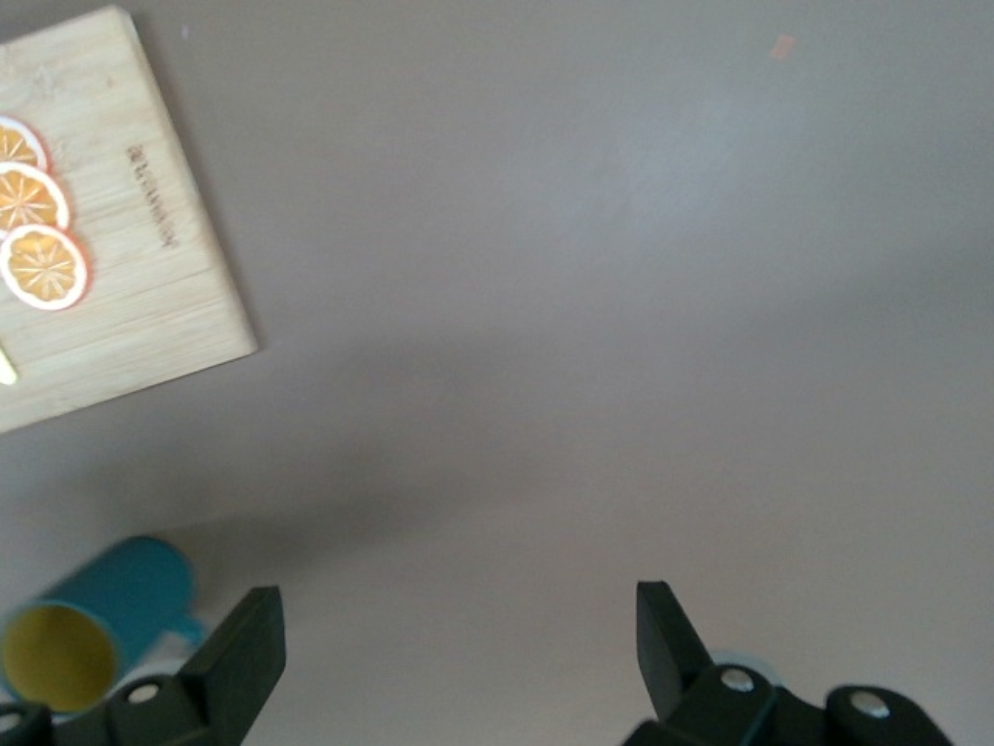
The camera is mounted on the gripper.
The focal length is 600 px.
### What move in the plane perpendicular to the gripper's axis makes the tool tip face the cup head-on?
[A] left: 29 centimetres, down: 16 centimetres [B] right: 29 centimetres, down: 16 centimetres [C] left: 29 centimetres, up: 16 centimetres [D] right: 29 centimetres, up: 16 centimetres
A

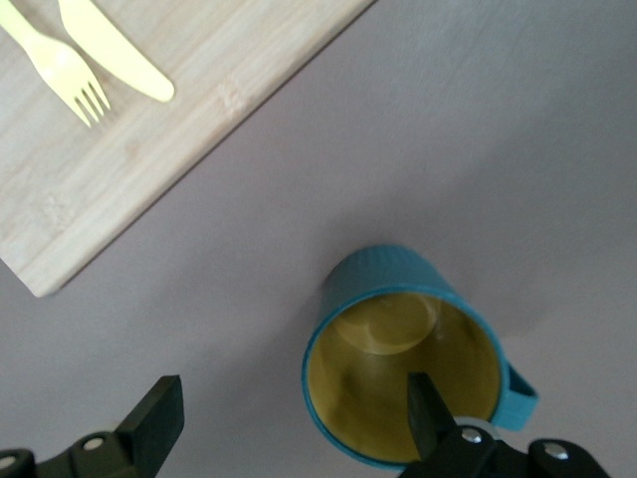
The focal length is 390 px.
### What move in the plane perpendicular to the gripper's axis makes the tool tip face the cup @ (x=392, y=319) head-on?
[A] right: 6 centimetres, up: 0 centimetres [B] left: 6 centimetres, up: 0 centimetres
A

